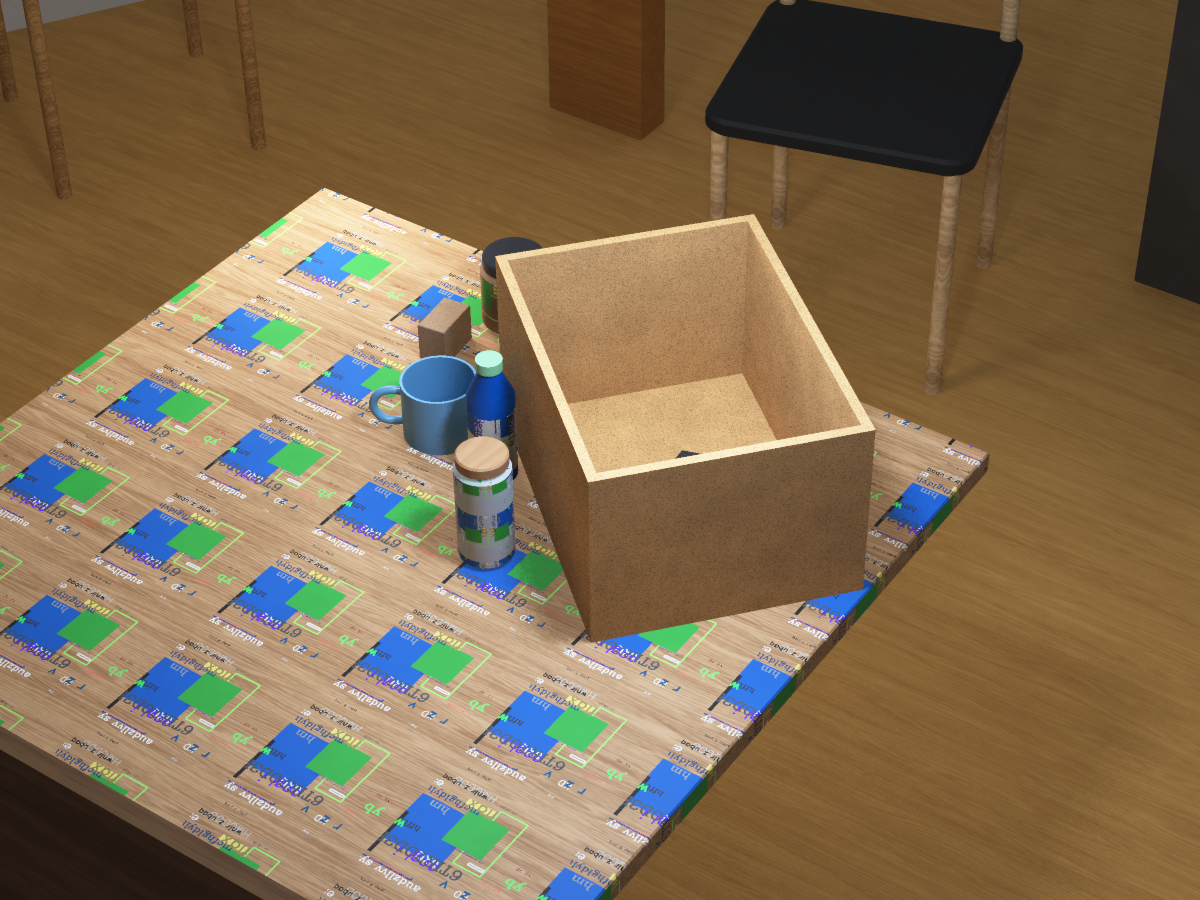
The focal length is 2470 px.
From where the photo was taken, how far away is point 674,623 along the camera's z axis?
2.590 m

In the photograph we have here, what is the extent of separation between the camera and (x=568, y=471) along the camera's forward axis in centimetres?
252.8

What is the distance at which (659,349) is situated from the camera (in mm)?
2863

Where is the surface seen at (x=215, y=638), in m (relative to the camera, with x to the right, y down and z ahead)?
(-0.402, 0.197, 2.586)

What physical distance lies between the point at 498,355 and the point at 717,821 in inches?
38.07

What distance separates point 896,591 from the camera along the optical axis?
3.740 m

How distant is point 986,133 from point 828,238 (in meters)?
0.617

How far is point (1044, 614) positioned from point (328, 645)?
1470 mm

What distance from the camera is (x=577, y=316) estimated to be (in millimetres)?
2801

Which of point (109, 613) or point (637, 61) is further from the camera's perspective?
point (637, 61)

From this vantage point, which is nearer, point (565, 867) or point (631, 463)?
point (565, 867)

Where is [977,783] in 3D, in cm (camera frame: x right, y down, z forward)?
(52.5, 46.4, 343.8)

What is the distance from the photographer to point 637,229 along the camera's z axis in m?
4.486

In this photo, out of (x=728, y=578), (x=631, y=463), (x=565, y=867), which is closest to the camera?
(x=565, y=867)

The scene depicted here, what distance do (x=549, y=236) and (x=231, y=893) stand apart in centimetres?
258.8

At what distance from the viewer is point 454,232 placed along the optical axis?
4.484 metres

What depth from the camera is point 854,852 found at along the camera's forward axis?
3.344 meters

